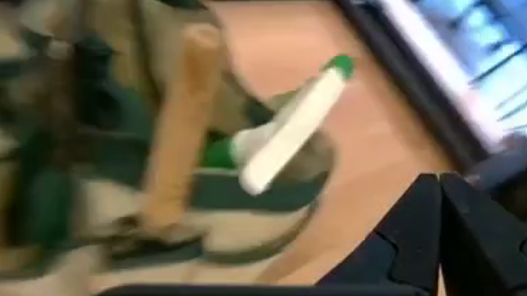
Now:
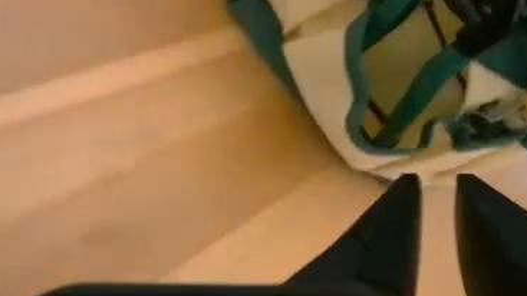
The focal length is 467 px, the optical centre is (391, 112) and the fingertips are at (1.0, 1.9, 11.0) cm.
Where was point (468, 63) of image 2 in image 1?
[90, 185]
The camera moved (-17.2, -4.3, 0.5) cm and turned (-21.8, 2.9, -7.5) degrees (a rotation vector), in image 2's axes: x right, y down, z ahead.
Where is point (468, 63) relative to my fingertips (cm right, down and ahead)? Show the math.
In image 1: (90, 185)
Lens distortion: small
Without the rotation = (90, 185) rotated by (21.8, -2.9, 7.5) degrees = (50, -40)
Disparity in x = 50 − 468 = -418 px
Pixels from centre = 50 − 391 = -341 px
Depth = (focal length × move right − pixels from centre × move ahead) ÷ disparity = (467 × (-17.2) − (-341) × 0.5) ÷ (-418) = (-8032.4 − (-170.5)) ÷ (-418) = -7861.9 ÷ (-418) = 18.8 cm
Right of the camera = (x − centre x) × depth ÷ focal length = (468 − 391) × 18.8 ÷ 467 = 3.1 cm
Down from the camera = (y − centre y) × depth ÷ focal length = (63 − 112) × 18.8 ÷ 467 = -2.0 cm
Offset = (right, down, depth) − fingertips = (3.1, -2.0, 18.8) − (1.0, 1.9, 11.0) = (2.1, -3.9, 7.8) cm
If I closed now, would that point be between the fingertips? no
